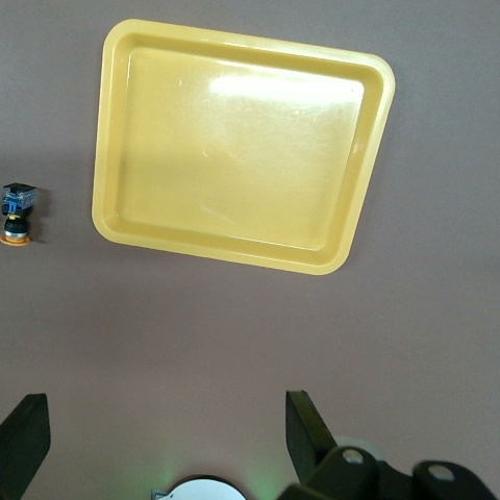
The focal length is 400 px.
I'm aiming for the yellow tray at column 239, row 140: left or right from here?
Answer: right
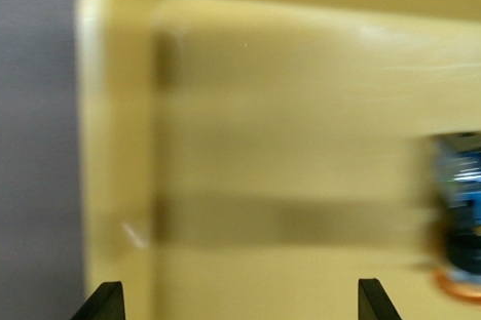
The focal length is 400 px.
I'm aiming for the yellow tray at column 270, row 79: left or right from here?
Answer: right
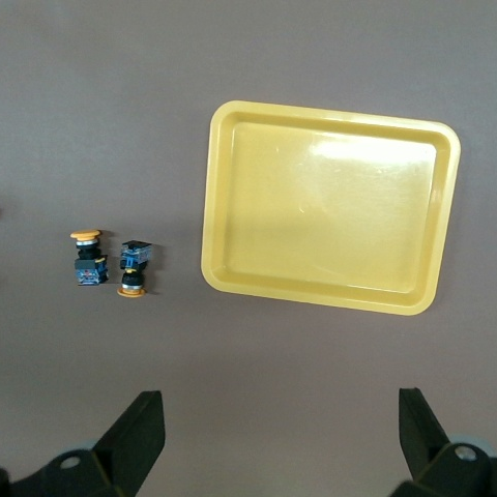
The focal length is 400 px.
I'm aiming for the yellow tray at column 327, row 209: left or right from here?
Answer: right
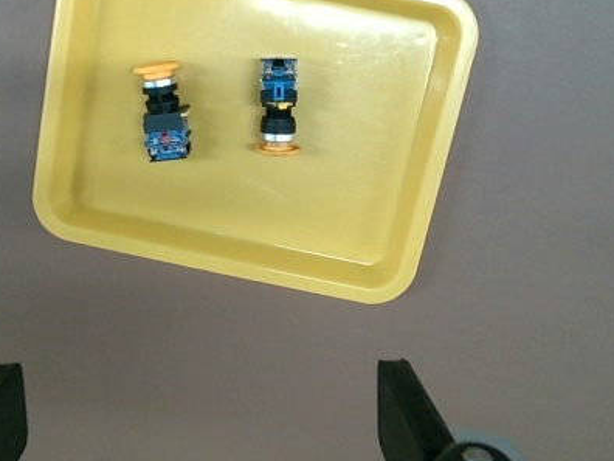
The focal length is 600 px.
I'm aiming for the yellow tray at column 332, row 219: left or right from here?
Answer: right
